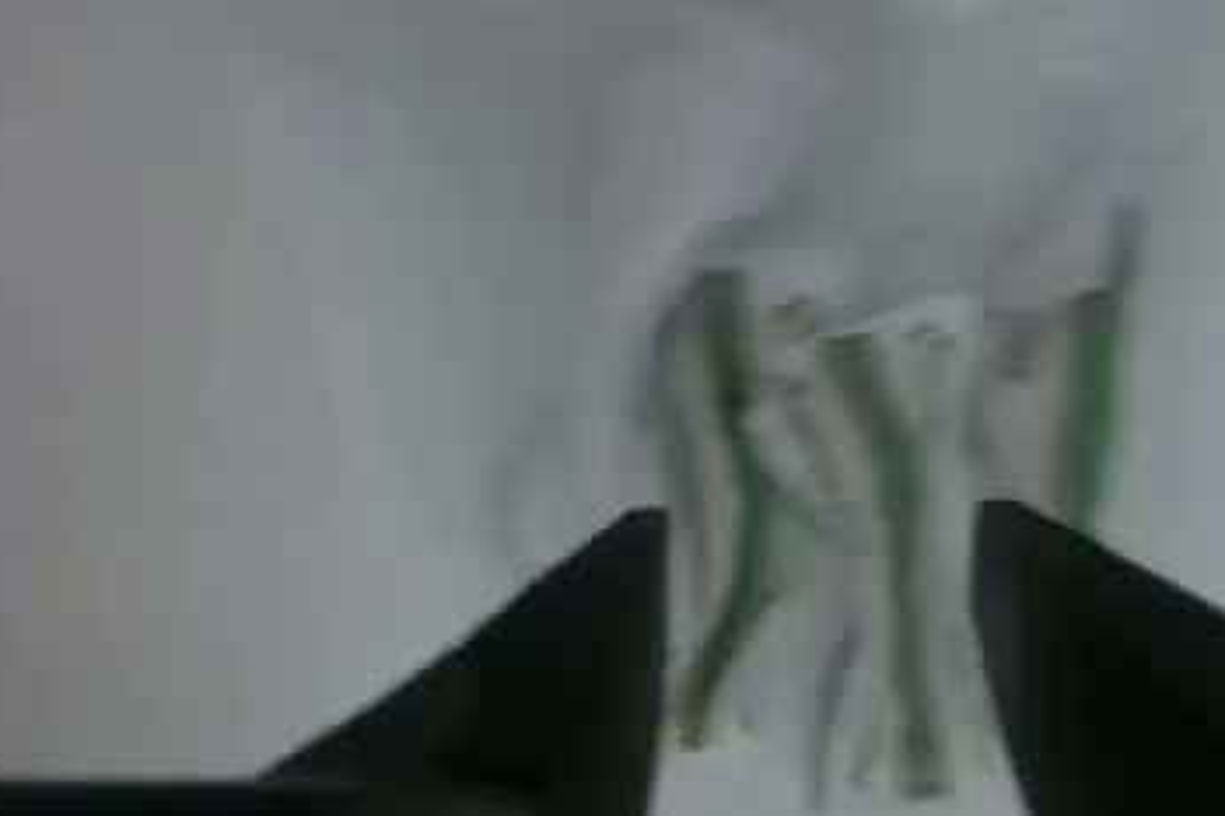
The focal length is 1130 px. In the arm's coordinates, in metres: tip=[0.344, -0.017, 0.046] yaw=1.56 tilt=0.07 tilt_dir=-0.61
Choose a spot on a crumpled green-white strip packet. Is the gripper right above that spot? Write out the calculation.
Crumpled green-white strip packet: pixel (862, 471)
Going straight down, the gripper lands at: (806, 372)
Gap right in the picture: about 0.008 m
Gap up in the picture: about -0.016 m
Picture right, in the arm's axes = (cos(yaw), sin(yaw)) = (cos(1.56), sin(1.56)) = (0.011, 1.000)
Picture up, in the arm's axes = (-sin(yaw), cos(yaw)) = (-1.000, 0.011)
Move = gap right * picture right + gap up * picture up = 0.008 * (0.011, 1.000) + (-0.016) * (-1.000, 0.011) = (0.016, 0.008) m
Target = tip + move = (0.344, -0.017) + (0.016, 0.008) = (0.360, -0.009) m
Length of the move = sqrt(0.016^2 + 0.008^2) = 0.018 m
Lined up (within 0.02 m)? 0.018 < 0.02, so yes
